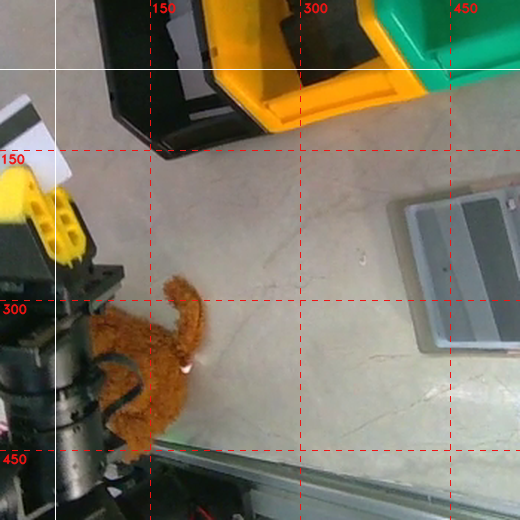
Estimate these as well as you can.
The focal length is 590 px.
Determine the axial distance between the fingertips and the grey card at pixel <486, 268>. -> 223 millimeters
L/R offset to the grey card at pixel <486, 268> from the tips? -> 153 millimeters to the right
